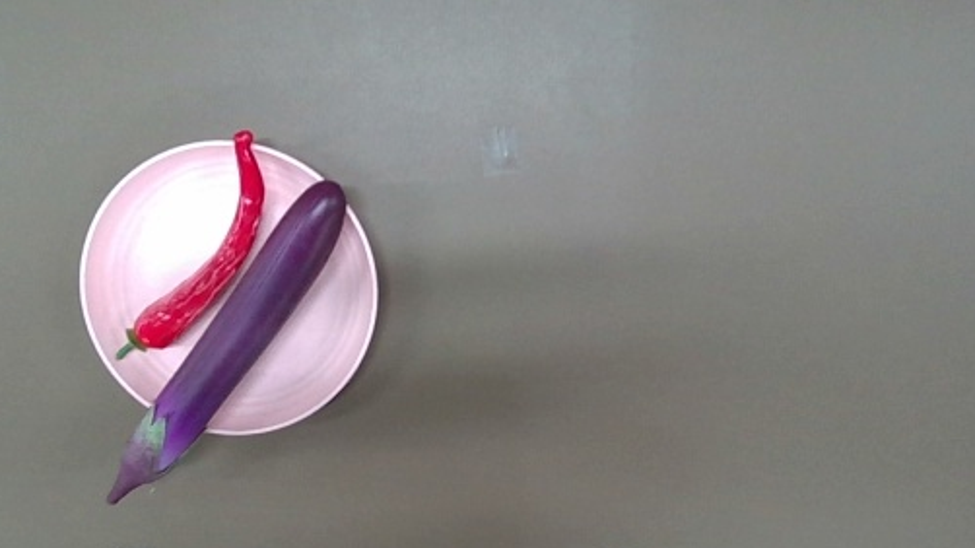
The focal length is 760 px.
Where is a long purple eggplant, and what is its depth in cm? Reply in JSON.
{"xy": [259, 306], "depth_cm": 47.8}
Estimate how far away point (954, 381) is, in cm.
52.3
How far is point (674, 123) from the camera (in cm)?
49.8
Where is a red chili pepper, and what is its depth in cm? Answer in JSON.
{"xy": [164, 321], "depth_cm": 50.1}
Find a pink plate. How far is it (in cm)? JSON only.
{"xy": [164, 218], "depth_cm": 50.9}
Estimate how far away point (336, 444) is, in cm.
54.1
